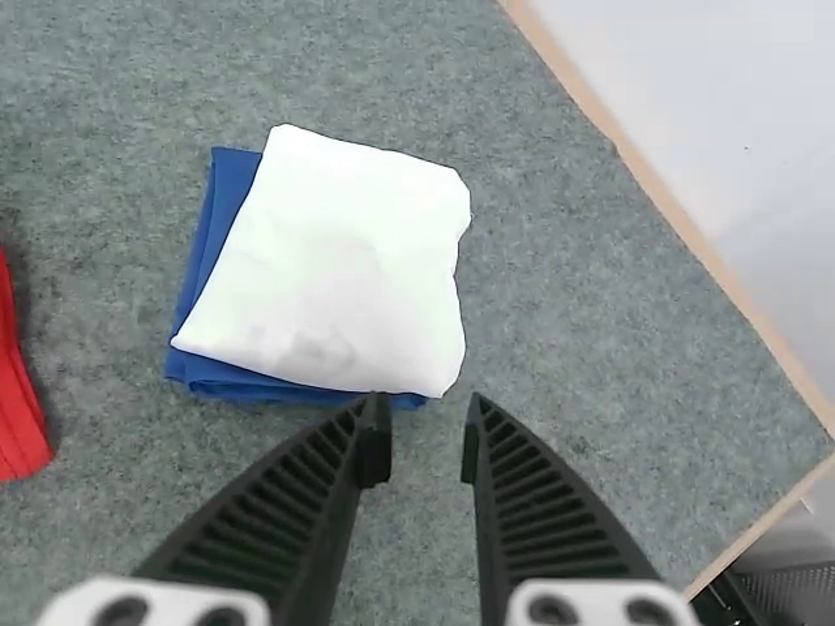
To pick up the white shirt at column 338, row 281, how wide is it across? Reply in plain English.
About 12.1 centimetres across.

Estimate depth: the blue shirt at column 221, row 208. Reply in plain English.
The camera is 31.0 centimetres from the blue shirt at column 221, row 208.

